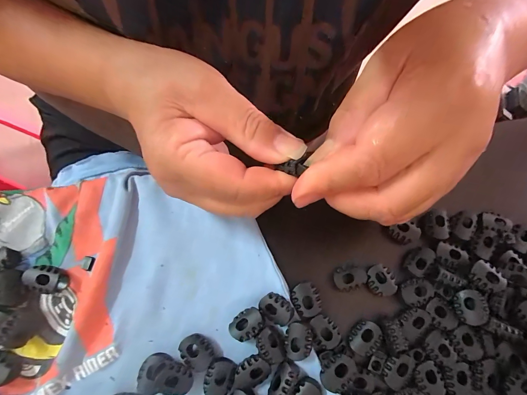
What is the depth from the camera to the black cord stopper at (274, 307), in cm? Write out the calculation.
Edge pixels: (262, 298), (291, 320)
True size across the view ≈ 2.3 cm
Apparent size = √((291 − 262)² + (320 − 298)²) = 36 px
Focal length ≈ 270 px
Distance = focal length × true size ÷ apparent size = 270 × 2.3 ÷ 36 = 17.2 cm
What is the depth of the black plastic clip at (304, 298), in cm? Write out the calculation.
Edge pixels: (306, 282), (306, 318)
True size across the view ≈ 2.3 cm
Apparent size = 318 − 282 = 36 px
Distance = focal length × true size ÷ apparent size = 270 × 2.3 ÷ 36 = 17.2 cm
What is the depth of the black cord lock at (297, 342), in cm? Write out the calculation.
Edge pixels: (298, 322), (298, 361)
True size across the view ≈ 2.3 cm
Apparent size = 361 − 322 = 39 px
Distance = focal length × true size ÷ apparent size = 270 × 2.3 ÷ 39 = 15.9 cm
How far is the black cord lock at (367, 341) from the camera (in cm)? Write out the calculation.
Edge pixels: (365, 321), (365, 356)
True size across the view ≈ 2.2 cm
Apparent size = 356 − 321 = 35 px
Distance = focal length × true size ÷ apparent size = 270 × 2.2 ÷ 35 = 17.0 cm
